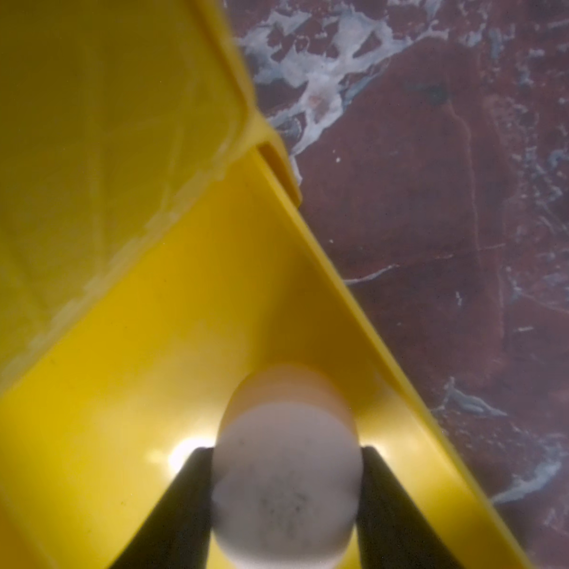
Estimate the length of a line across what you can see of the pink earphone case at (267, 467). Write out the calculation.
Real span ≈ 4.0 cm
Opposite edges: (211, 466), (363, 469)
Span in the image = √((363 - 211)² + (469 - 466)²) = 152 px
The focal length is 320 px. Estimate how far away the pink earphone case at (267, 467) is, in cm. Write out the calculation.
Distance = focal length · real span / span in the image = 320 · 4.0 / 152 = 8.4 cm
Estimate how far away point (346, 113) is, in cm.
12.2
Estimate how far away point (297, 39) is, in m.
0.123
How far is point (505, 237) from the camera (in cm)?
11.6
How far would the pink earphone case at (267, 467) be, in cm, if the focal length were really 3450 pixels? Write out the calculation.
Distance = focal length · real span / span in the image = 3450 · 4.0 / 152 = 90.8 cm
